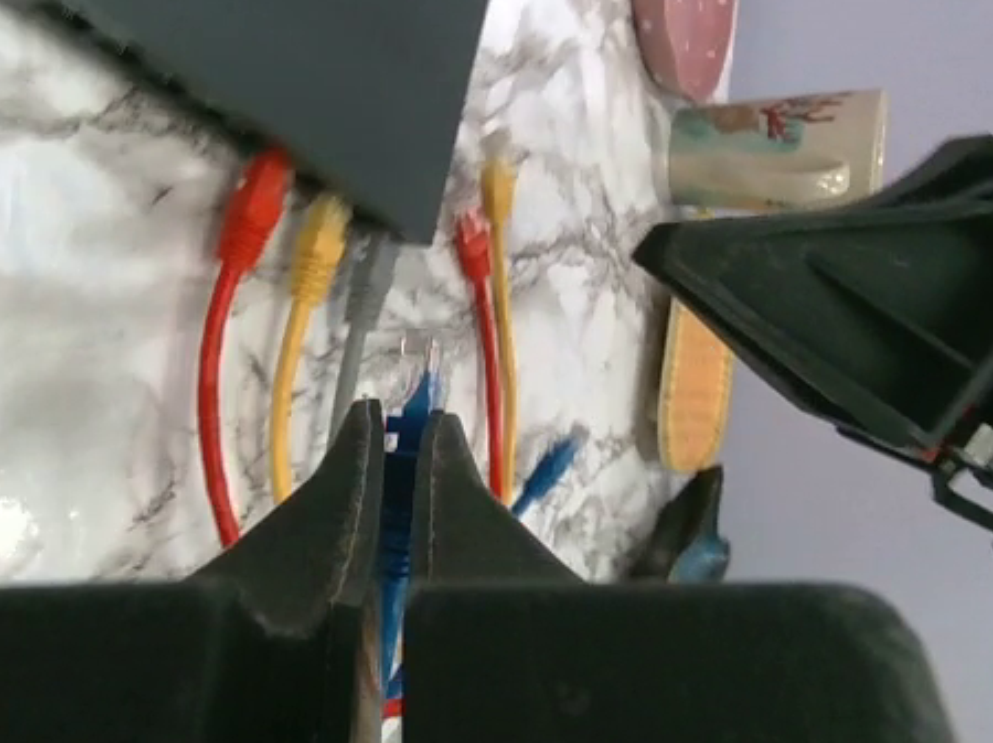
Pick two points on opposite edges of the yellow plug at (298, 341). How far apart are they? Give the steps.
Actual span ≈ 8.8 cm
Opposite edges: (269, 475), (331, 195)
Apparent span = √((331 - 269)² + (475 - 195)²) = 287 px
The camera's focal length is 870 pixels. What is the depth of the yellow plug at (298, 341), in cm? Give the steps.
Distance from the camera = focal length × actual span / apparent span = 870 × 8.8 / 287 = 26.7 cm
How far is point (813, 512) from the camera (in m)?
0.752
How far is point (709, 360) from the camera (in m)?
0.717
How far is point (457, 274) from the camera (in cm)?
37.2
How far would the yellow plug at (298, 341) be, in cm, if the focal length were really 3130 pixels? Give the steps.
Distance from the camera = focal length × actual span / apparent span = 3130 × 8.8 / 287 = 96.0 cm
